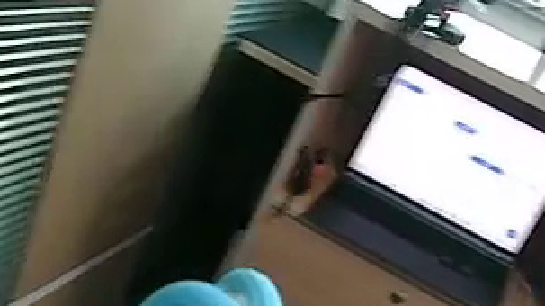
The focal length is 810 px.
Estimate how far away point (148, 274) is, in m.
1.828
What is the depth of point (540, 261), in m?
1.422
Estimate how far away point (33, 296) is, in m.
1.399
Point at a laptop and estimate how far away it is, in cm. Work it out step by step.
Pixel: (443, 191)
Opposite edges: (359, 144), (530, 233)
Size in pixels = sqrt((530 - 359)**2 + (233 - 144)**2) = 193 px
True size ~ 33.7 cm
Distance = focal length * true size / size in pixels = 810 * 33.7 / 193 = 141.4 cm
